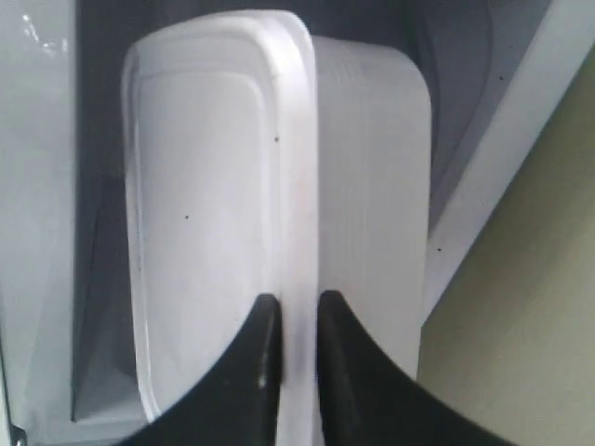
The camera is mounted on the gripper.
[request] Going by depth from the camera, is the spot at <401, 406> the nearer one relative to the spot at <507, 324>? Answer in JSON.
[reply] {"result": true}
[request] how far away is the spot at <507, 324> from the spot at <102, 432>
In meters, please. Answer in JSON.
[reply] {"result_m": 0.243}
[request] The spot at <475, 143> — depth in meters? Answer in JSON.
[reply] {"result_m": 0.226}
[request] Tell me the distance from the camera to the spot at <504, 347>. In meters, please. Answer in JSON.
[reply] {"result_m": 0.267}
[request] What's the depth of the spot at <72, 358> in this frame in meters? Answer in JSON.
[reply] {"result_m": 0.250}
[request] How far into the scene is the spot at <566, 79>, counting from the camera in meters? Answer in JSON.
[reply] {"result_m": 0.209}
